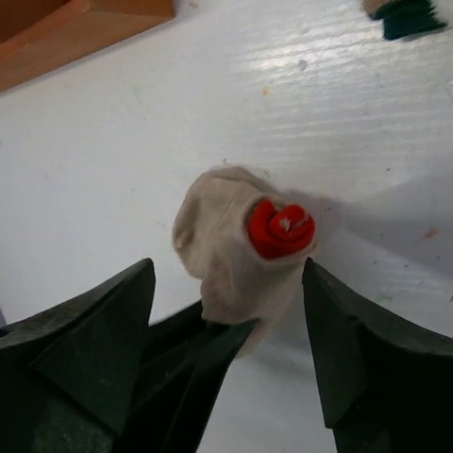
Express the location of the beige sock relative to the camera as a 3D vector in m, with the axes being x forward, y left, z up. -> 0.163, 0.003, -0.014
